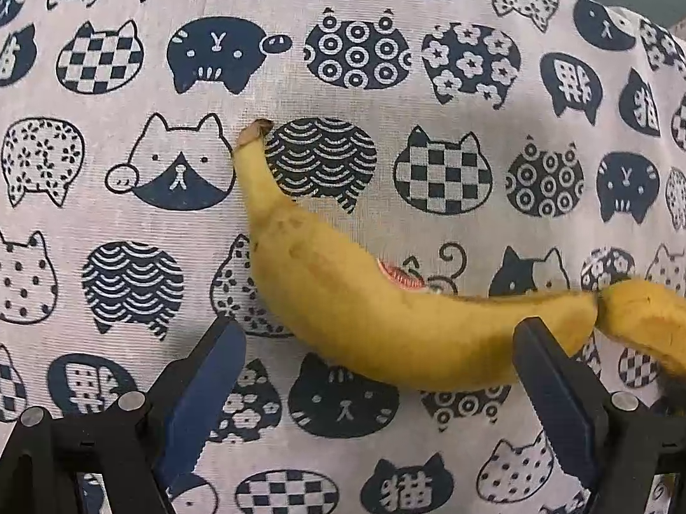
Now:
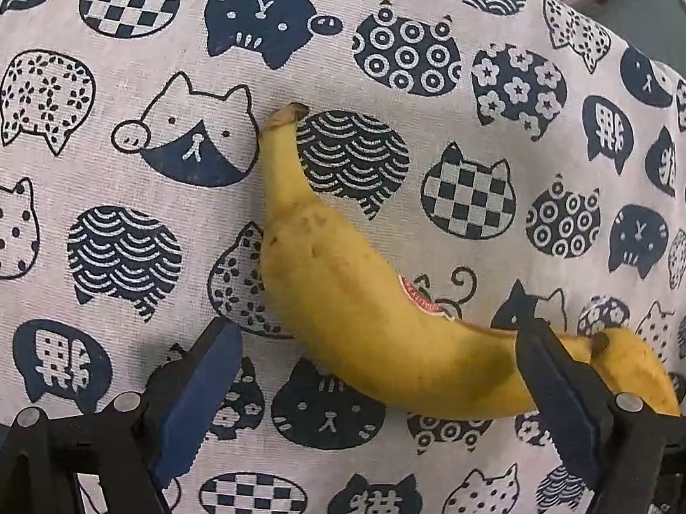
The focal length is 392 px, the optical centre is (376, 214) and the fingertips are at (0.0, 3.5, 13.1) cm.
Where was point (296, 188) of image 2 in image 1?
[269, 197]
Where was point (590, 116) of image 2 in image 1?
[550, 74]
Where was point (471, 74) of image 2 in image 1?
[422, 59]
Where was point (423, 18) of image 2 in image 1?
[365, 17]
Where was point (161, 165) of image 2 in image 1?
[152, 198]
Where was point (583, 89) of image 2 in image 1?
[537, 49]
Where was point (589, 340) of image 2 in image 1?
[596, 295]
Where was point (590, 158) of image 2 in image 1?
[558, 114]
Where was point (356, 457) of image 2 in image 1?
[378, 442]
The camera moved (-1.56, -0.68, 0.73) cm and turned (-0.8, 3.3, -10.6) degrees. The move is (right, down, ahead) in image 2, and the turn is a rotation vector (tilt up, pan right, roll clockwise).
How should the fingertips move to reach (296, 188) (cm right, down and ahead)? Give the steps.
Same point in image 1: (269, 197)
Lens distortion: small
With the camera's turn undone = (269, 197) rotated by (0.8, -3.3, 10.6) degrees = (250, 169)
Shift in x = 250 − 296 = -46 px
Pixels from centre = 250 − 376 = -126 px
Depth = (focal length × move right − pixels from centre × move ahead) / shift = (392 × (-1.56) − (-126) × 0.73) / (-46) = (-611.52 − (-91.98)) / (-46) = -519.54 / (-46) = 11.3 cm
Right of the camera = (x − centre x) × depth / focal length = (296 − 376) × 11.3 / 392 = -2.3 cm
Down from the camera = (y − centre y) × depth / focal length = (188 − 214) × 11.3 / 392 = -0.7 cm
From the fingertips = (right, down, depth) − fingertips = (-2.3, -0.7, 11.3) − (0.0, 3.5, 13.1) = (-2.3, -4.2, -1.8) cm
If I closed now, would that point be between the fingertips? no
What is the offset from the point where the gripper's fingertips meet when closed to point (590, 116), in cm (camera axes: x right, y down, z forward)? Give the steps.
Same point in image 1: (550, 74)
Lens distortion: too large to triangulate
Depth ≈ 15.0 cm
Right of the camera ≈ 9.4 cm
Down from the camera ≈ -4.3 cm
From the fingertips = (right, down, depth) − fingertips = (9.4, -4.3, 15.0) − (0.0, 3.5, 13.1) = (9.4, -7.8, 1.9) cm
If I closed now, would that point be between the fingertips? no
